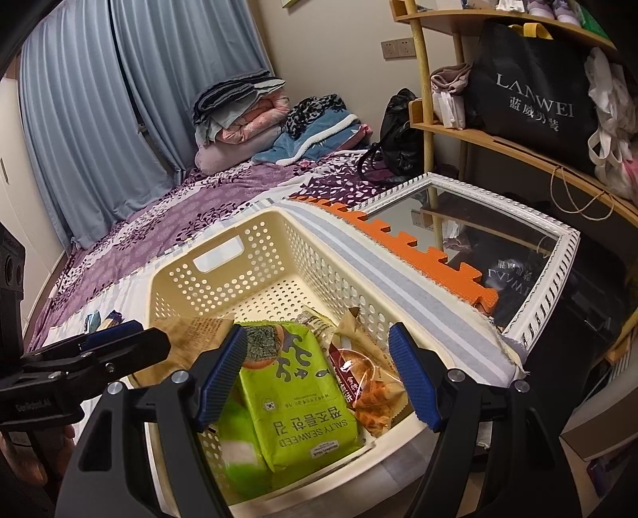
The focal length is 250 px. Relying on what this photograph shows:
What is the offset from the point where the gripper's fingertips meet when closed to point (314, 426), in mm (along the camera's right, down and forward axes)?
(-4, 83, 21)

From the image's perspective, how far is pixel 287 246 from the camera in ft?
1.046

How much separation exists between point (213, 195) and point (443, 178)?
0.942 m

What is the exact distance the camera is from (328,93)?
113.2 centimetres

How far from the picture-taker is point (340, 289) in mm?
207

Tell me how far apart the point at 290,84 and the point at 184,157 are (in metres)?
0.873

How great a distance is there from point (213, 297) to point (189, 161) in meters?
1.494

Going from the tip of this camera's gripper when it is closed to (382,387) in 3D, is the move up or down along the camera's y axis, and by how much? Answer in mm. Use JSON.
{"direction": "down", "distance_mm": 46}

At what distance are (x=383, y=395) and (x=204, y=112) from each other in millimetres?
1399

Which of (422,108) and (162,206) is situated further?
(162,206)

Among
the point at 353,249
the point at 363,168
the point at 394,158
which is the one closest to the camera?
the point at 353,249

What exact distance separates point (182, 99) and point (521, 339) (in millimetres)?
1927

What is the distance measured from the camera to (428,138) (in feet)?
1.760

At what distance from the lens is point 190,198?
1092mm

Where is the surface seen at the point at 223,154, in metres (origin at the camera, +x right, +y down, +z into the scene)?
(-0.539, -0.617, 1.222)

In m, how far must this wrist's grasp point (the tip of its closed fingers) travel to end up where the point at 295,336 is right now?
0.089

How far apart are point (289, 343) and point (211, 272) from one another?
0.157 meters

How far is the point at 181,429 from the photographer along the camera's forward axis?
48mm

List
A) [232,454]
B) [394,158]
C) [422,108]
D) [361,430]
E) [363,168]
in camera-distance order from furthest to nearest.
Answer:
[363,168] → [394,158] → [422,108] → [361,430] → [232,454]

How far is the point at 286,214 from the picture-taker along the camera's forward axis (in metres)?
0.278

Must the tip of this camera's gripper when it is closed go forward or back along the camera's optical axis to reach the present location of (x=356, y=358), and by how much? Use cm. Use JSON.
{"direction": "forward", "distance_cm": 5.1}

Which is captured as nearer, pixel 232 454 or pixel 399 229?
pixel 232 454

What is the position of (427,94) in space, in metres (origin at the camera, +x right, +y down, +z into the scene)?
(0.269, -0.414, 0.454)

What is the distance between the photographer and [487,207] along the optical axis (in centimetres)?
39.8

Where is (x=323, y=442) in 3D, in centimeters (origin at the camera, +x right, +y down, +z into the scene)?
(0.4, 12.7, 14.0)

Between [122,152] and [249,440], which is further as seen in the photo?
[122,152]

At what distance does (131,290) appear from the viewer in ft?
1.550
